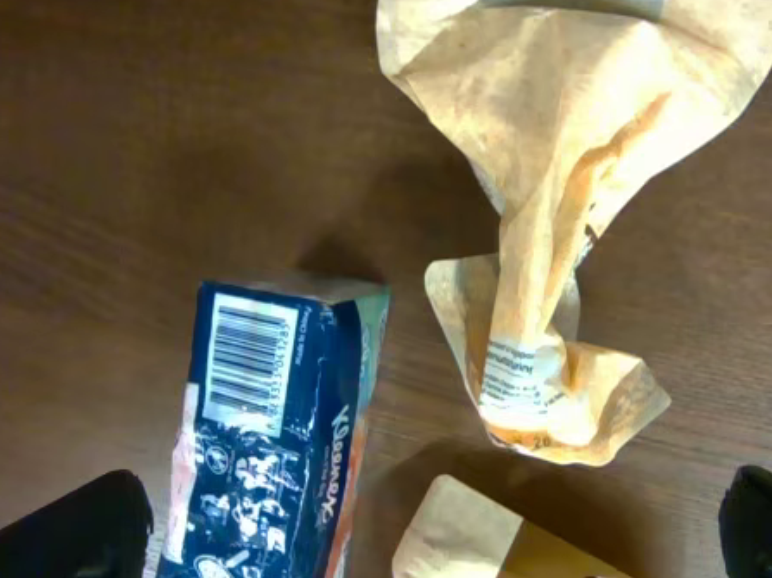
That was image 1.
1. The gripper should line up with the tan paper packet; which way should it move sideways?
Right.
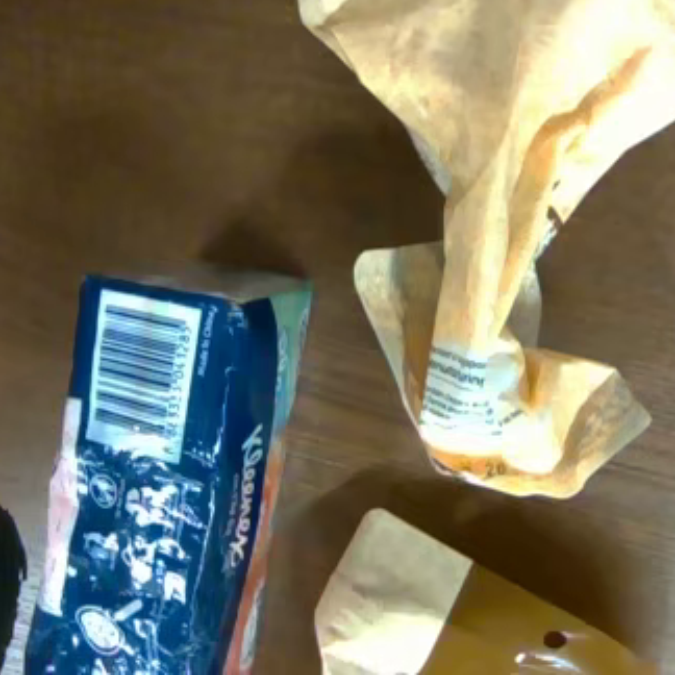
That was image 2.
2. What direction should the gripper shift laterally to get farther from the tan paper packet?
Left.
